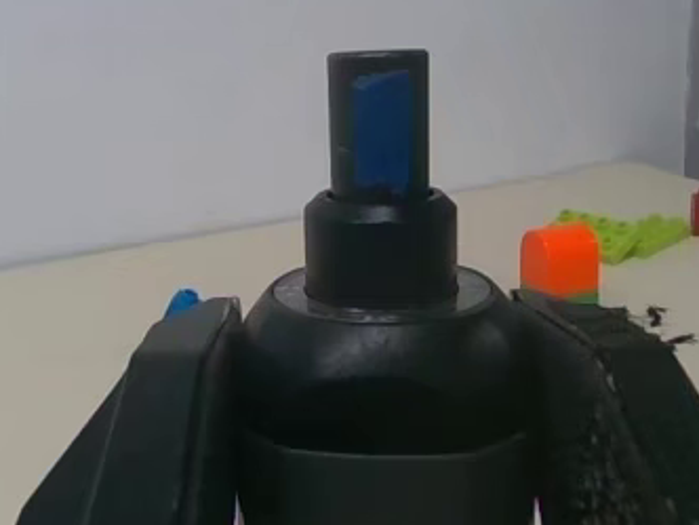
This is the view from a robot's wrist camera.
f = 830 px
1. Compute the depth of the spot at (375,374) in camera coordinates. Roughly is fine. Don't use digits.
eight centimetres
2. How far does the camera sit from the spot at (251,445)? Roughly is fine. Don't use digits.
eight centimetres
3. The spot at (687,416) — depth? Roughly is fine. Don't use digits.
seven centimetres
4. How far away does the spot at (97,256) sit from the point where this was shot? Roughly is fine. Don't use digits.
sixty-three centimetres
5. Need depth of the spot at (691,443) from the camera. Roughly is fine. Don't use digits.
seven centimetres
6. What's the distance to the spot at (668,47) from the camera position? Roughly is fine. Don't use digits.
eighty-one centimetres
